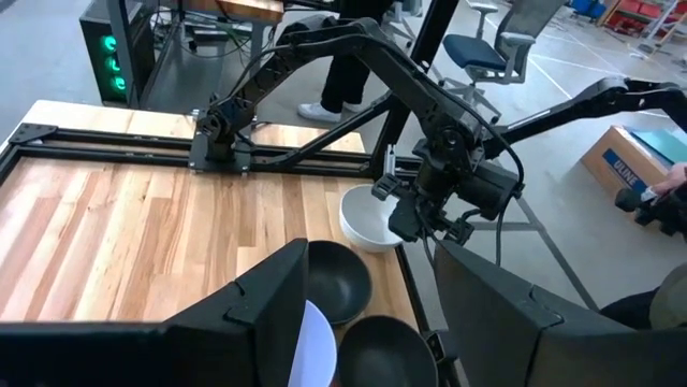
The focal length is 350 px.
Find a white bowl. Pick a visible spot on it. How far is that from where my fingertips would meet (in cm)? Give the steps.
Where the fingertips would meet: pixel (378, 257), depth ≈ 11.0 cm
White bowl: pixel (366, 211), depth ≈ 73.1 cm
Ahead = object depth - fingertip depth = 73.1 - 11.0 = 62.1 cm
Right of the fingertips ≈ 3.3 cm
Down from the fingertips ≈ 1.2 cm
Straight-line distance = √(ahead² + right² + down²) = √(62.1² + 3.3² + 1.2²) = 62.2 cm
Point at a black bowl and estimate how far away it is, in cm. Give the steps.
Location: (339, 283)
Edge pixels: (339, 244), (339, 325)
Apparent size = 325 - 244 = 81 px
Real size ≈ 13.9 cm
Distance = focal length × real size / apparent size = 350 × 13.9 / 81 = 60.1 cm
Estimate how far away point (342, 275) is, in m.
0.62
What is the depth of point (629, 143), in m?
2.81
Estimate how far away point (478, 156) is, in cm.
49.3
